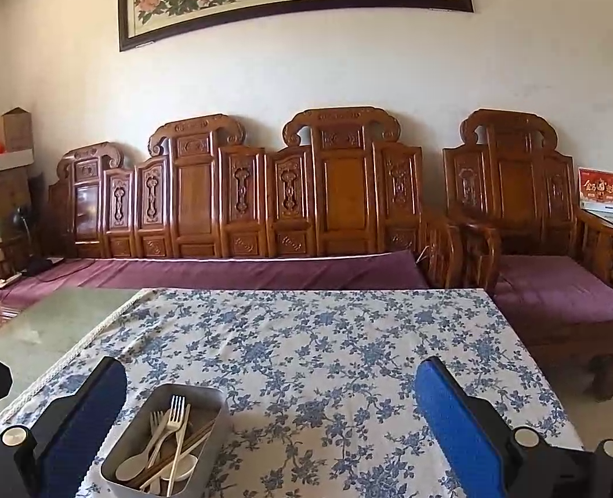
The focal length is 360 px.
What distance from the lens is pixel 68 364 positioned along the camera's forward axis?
61.6cm

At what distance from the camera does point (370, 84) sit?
58.66 inches

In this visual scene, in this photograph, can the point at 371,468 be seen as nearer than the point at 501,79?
Yes

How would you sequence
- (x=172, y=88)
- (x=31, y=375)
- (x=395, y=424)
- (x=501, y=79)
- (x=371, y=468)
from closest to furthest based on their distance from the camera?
(x=371, y=468)
(x=395, y=424)
(x=31, y=375)
(x=501, y=79)
(x=172, y=88)

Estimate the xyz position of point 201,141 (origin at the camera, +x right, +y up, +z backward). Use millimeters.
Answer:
(-497, 526, -1620)

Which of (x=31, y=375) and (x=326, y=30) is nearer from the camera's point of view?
(x=31, y=375)

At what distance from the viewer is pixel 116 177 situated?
1718 millimetres

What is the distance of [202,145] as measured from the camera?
1.626 metres

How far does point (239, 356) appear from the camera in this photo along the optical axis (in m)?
0.670

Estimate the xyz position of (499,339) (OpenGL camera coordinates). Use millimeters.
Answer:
(412, -184, -660)

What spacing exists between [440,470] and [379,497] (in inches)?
3.64

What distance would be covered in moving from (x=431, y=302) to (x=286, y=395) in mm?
462

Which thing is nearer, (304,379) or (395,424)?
(395,424)

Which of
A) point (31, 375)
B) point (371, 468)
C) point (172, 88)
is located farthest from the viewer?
point (172, 88)

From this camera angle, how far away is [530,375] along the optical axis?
0.534 meters

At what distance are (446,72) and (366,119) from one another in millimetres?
465

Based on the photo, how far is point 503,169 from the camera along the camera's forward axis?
142.8 centimetres

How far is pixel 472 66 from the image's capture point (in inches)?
54.57

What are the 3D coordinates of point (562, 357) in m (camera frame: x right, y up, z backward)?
(0.862, -0.342, -0.921)

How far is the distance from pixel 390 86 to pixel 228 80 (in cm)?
76.2

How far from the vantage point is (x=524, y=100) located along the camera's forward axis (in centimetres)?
138.0

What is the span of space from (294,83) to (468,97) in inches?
32.07

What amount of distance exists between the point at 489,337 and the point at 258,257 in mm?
1124
